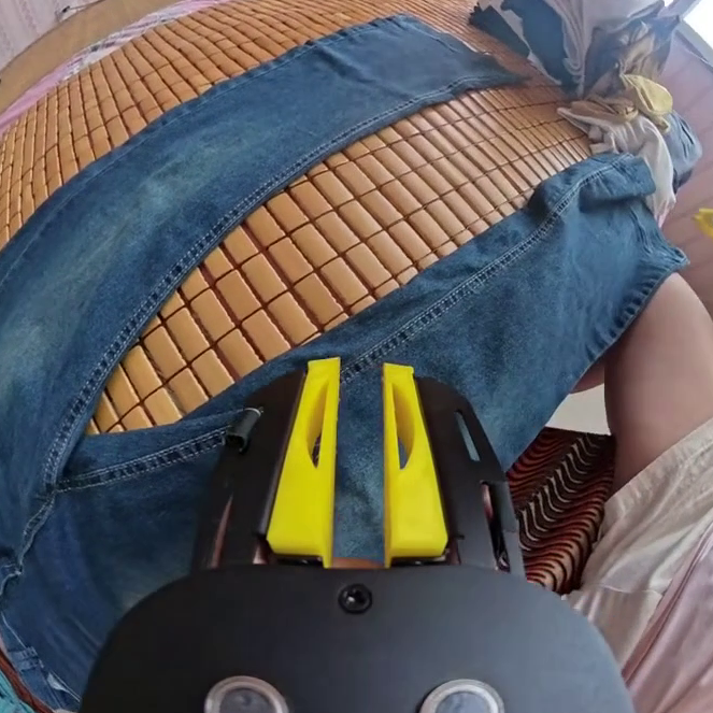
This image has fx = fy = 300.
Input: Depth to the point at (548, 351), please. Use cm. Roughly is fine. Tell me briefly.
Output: The depth of the point at (548, 351) is 32cm.
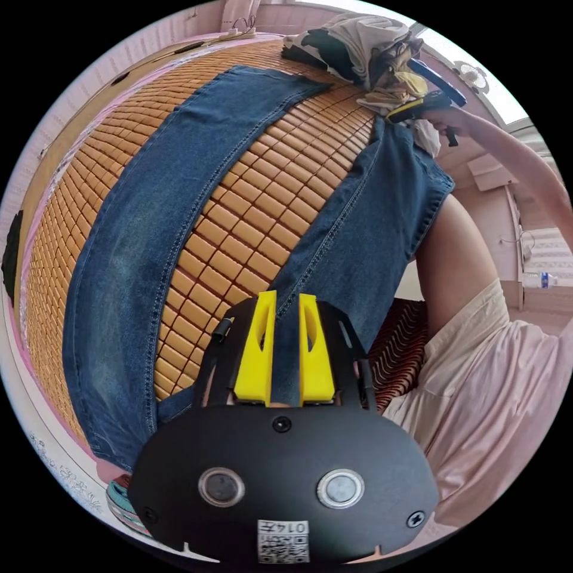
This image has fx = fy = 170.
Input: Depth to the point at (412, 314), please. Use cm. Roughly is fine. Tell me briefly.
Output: The depth of the point at (412, 314) is 40cm.
